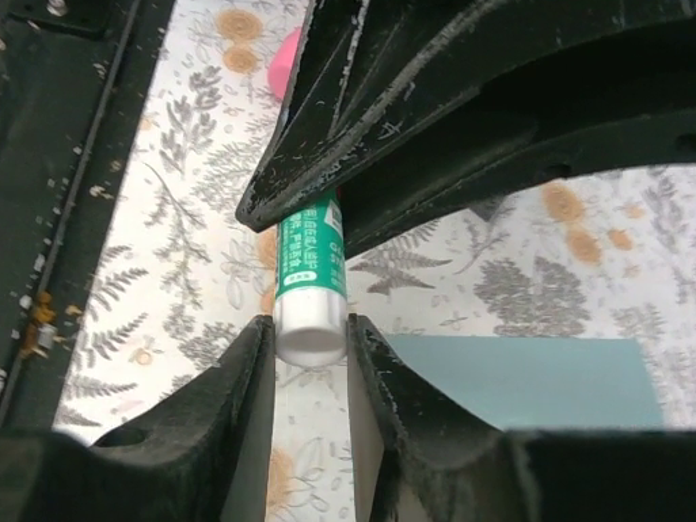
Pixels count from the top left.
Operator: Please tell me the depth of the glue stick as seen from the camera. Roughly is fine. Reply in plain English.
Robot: About 14 cm from the camera.
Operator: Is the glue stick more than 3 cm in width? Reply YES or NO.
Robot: NO
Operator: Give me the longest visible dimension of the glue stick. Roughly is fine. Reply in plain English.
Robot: Approximately 4 cm.
